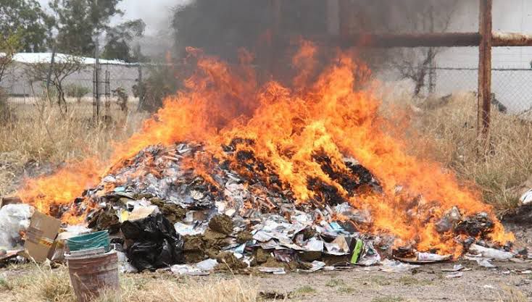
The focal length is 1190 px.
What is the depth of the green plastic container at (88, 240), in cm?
1028.9
